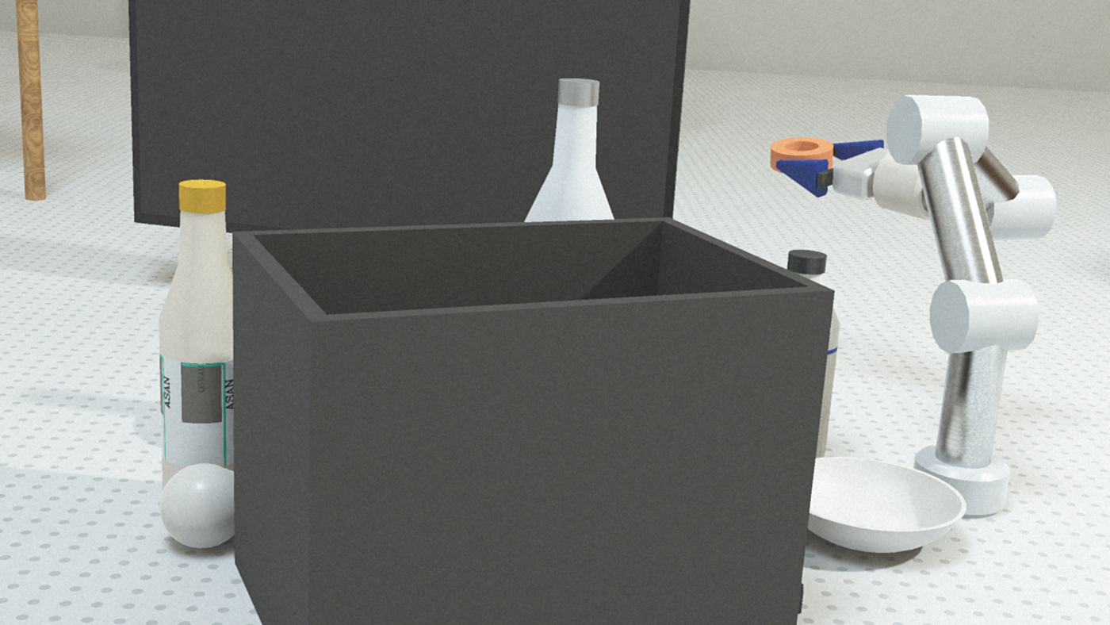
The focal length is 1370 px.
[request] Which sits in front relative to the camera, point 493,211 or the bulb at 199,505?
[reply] the bulb at 199,505
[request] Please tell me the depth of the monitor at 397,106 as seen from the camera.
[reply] 1.39 m
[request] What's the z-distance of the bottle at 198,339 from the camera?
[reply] 0.91 m
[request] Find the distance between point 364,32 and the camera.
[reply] 1.38 m
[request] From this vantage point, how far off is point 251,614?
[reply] 0.83 m
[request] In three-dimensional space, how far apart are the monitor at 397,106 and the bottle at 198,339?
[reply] 0.54 m
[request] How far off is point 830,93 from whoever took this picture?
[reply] 3.96 m
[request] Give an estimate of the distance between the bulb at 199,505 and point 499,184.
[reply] 0.59 m
